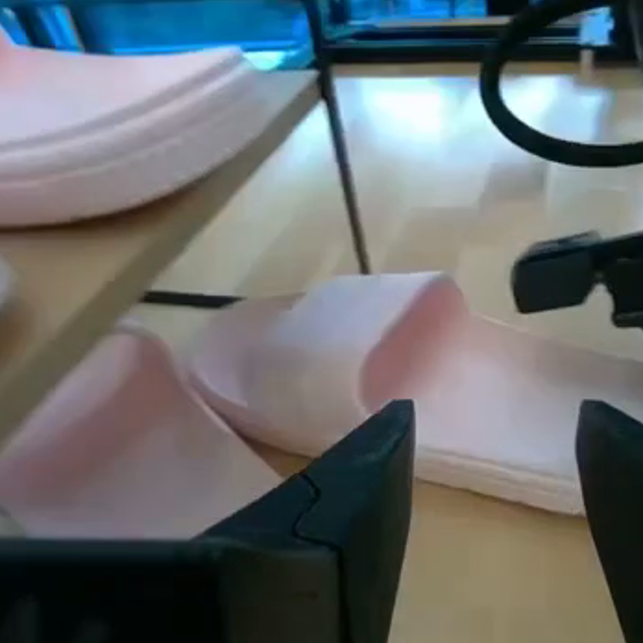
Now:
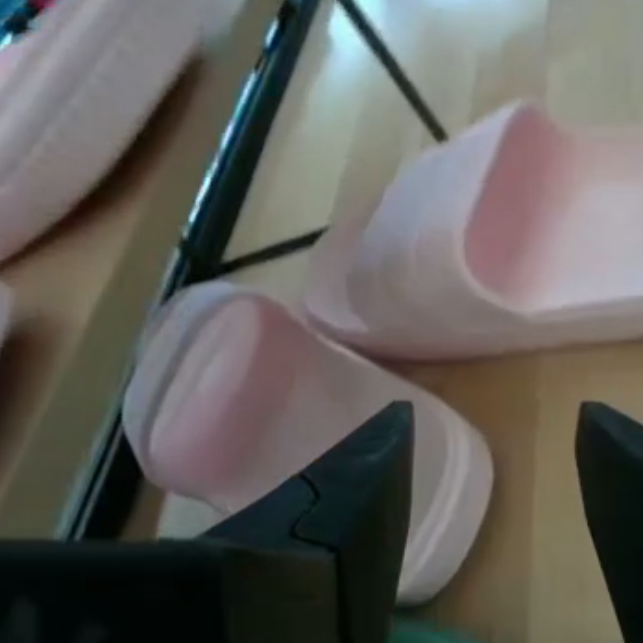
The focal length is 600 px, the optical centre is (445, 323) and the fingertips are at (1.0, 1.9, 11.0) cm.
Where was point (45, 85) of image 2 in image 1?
[128, 135]
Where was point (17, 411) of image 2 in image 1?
out of view
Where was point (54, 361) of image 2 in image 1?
[17, 353]
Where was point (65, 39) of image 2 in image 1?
[159, 113]
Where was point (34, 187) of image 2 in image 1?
[57, 193]
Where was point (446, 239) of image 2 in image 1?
[352, 359]
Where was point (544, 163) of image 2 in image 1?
[438, 325]
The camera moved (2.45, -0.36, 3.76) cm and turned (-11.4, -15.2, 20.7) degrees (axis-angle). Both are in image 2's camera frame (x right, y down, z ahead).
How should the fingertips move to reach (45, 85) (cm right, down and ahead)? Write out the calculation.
In image 1: (128, 135)
Lens distortion: small
With the camera's turn undone = (128, 135) rotated by (11.4, 15.2, -20.7) degrees = (232, 121)
Shift in x = 232 - 45 = 187 px
Pixels from centre = 232 - 445 = -213 px
Depth = (focal length · move right - pixels from centre · move ahead) / shift = (600 · 2.45 - (-213) · 3.76) / 187 = (1470 - (-800.88)) / 187 = 2270.88 / 187 = 12.1 cm
Right of the camera ≈ -8.2 cm
Down from the camera ≈ -4.9 cm
From the fingertips = (right, down, depth) - fingertips = (-8.2, -4.9, 12.1) - (1.0, 1.9, 11.0) = (-9.2, -6.8, 1.1) cm
If I closed now, would that point be between the fingertips? no
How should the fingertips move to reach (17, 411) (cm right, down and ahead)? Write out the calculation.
In image 1: out of view, so can't triangulate
Estimated depth ≈ 11.9 cm
Right of the camera = (x - centre x) · depth / focal length = (17 - 445) · 11.9 / 600 = -8.5 cm
Down from the camera = (y - centre y) · depth / focal length = (411 - 323) · 11.9 / 600 = 1.7 cm
From the fingertips = (right, down, depth) - fingertips = (-8.5, 1.7, 11.9) - (1.0, 1.9, 11.0) = (-9.5, -0.2, 0.9) cm
If I closed now, would that point be between the fingertips? no
